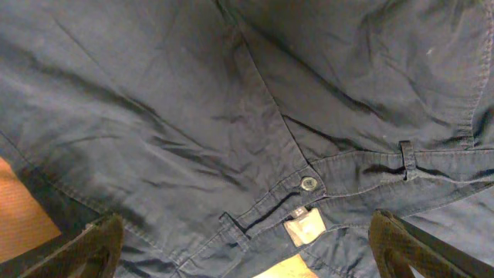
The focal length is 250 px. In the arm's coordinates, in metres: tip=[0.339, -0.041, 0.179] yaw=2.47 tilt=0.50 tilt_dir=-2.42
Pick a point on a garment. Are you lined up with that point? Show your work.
Garment: at (184, 103)
Spot straight below the gripper: (228, 178)
Error right in the picture ≈ -0.052 m
Error up in the picture ≈ 0.085 m
Picture right, in the arm's axes = (cos(yaw), sin(yaw)) = (cos(2.47), sin(2.47)) = (-0.783, 0.622)
Picture up, in the arm's axes = (-sin(yaw), cos(yaw)) = (-0.622, -0.783)
Move = error right · picture right + error up · picture up = -0.052 · (-0.783, 0.622) + 0.085 · (-0.622, -0.783) = (-0.012, -0.099) m
Target = tip + move = (0.339, -0.041) + (-0.012, -0.099) = (0.327, -0.140) m
Distance to move = √((-0.012)² + (-0.099)²) = 0.100 m
Lined up (within 0.02 m)? 0.100 ≥ 0.02, so no
